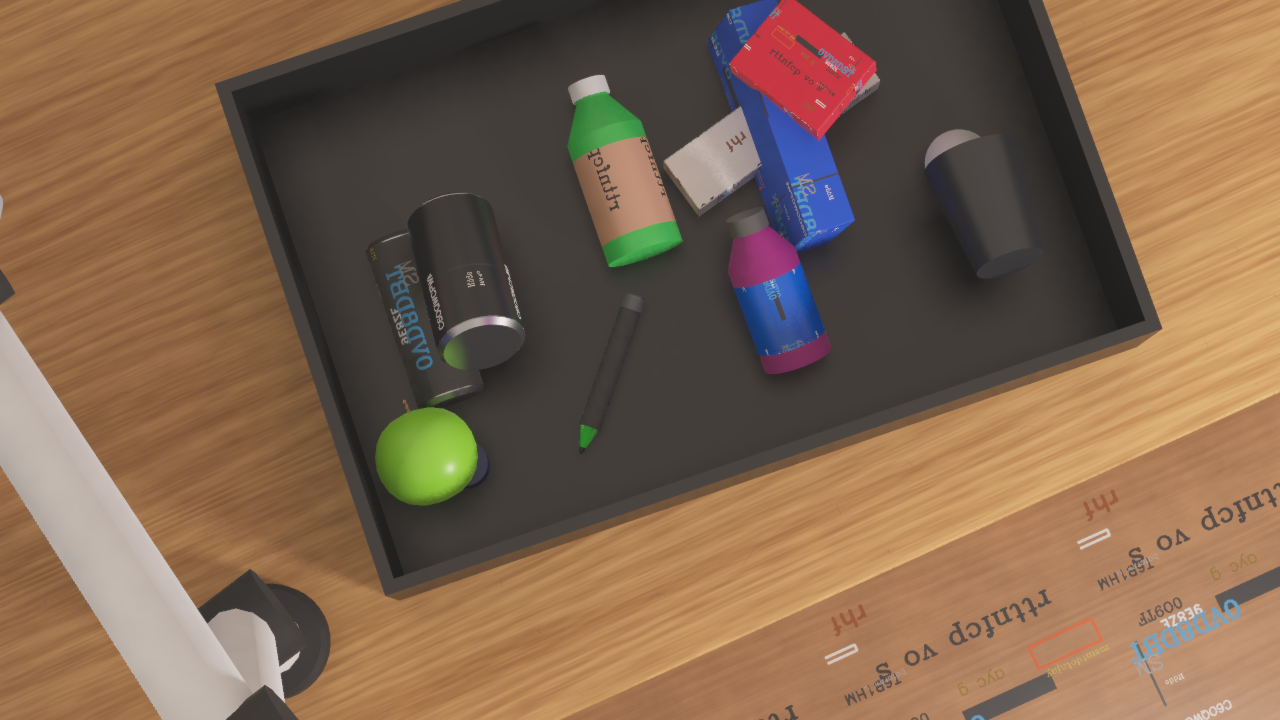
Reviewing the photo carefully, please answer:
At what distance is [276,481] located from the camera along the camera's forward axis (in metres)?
2.288

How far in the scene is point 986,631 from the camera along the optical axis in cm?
288.9

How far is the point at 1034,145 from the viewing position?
7.574 ft

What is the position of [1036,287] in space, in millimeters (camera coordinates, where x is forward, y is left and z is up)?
(2296, -306, 56)

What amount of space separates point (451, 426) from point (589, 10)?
1.185ft

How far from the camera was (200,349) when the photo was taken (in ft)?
7.543

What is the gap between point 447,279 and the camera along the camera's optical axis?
217.4cm

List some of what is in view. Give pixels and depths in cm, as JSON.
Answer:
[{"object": "can", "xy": [465, 281], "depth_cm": 216.9}]

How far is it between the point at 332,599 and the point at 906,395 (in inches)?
18.42

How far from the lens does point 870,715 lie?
2881 mm

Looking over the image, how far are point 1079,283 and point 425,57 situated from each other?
1.756 ft

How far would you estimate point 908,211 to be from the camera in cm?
230.4

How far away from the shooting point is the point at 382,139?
7.588 feet

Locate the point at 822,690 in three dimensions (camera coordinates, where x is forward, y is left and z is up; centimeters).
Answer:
(288.4, -17.7, -32.1)

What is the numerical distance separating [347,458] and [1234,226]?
2.328 ft
